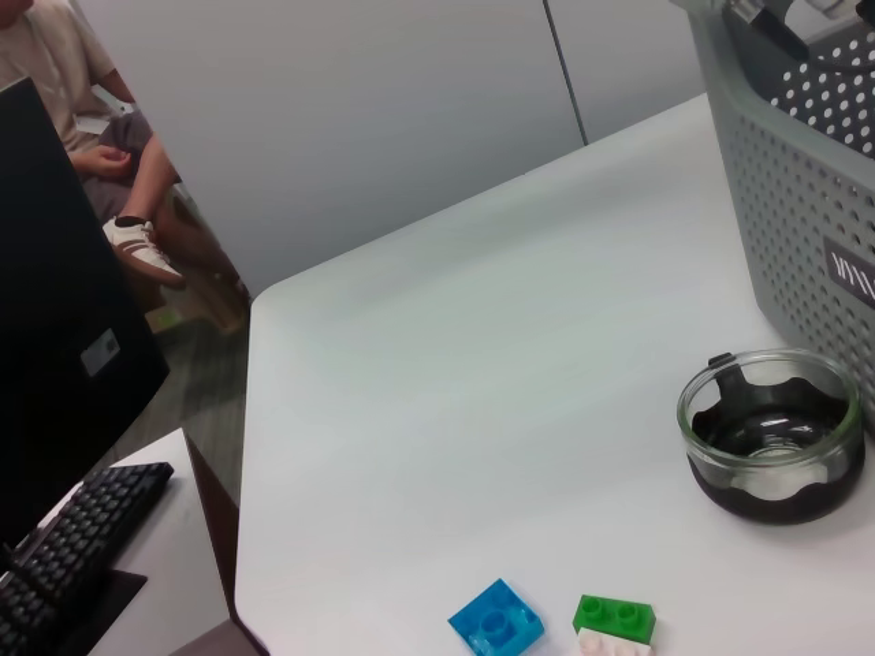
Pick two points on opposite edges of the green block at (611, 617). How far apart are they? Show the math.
Real span ≈ 3.4 cm
Edges: (576, 612), (654, 625)
Span in pixels = √((654 - 576)² + (625 - 612)²) = 79 px
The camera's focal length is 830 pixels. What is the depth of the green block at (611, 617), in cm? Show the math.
Distance = focal length × real span / span in pixels = 830 × 3.4 / 79 = 35.7 cm
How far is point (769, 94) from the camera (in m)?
0.454
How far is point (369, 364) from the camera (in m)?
0.598
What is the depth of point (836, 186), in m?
0.309
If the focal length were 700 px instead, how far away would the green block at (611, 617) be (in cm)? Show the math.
Distance = focal length × real span / span in pixels = 700 × 3.4 / 79 = 30.1 cm
